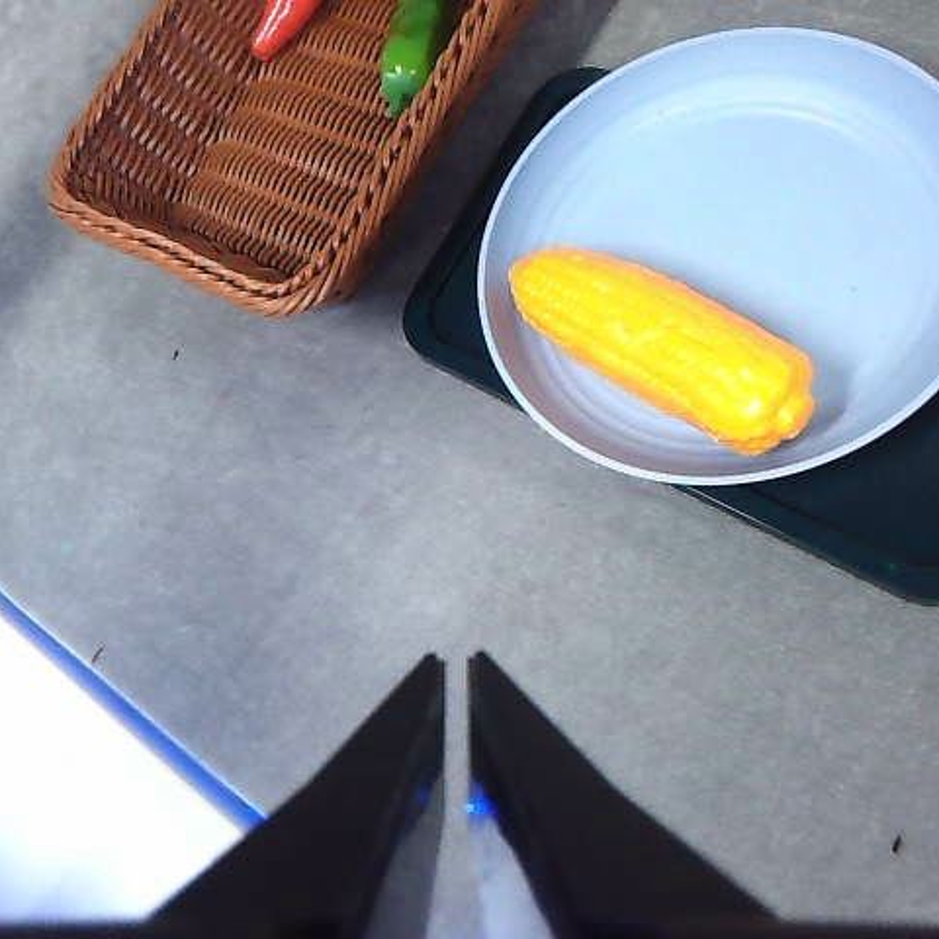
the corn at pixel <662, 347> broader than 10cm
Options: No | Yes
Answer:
No
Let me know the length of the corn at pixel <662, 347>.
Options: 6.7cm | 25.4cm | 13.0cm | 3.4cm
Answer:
13.0cm
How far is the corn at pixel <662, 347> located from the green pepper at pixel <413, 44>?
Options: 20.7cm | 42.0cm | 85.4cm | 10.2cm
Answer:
20.7cm
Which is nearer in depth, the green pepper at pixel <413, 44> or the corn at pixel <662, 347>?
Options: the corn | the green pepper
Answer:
the corn
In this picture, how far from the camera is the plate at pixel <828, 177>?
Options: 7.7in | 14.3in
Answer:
14.3in
